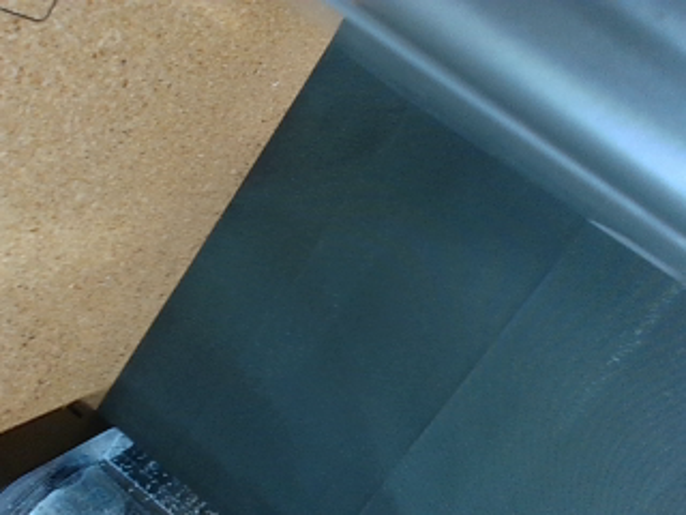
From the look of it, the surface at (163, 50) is 27 centimetres from the camera.
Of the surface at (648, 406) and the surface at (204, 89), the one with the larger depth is the surface at (648, 406).
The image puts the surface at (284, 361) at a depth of 44 centimetres.
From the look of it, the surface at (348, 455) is 43 centimetres from the camera.
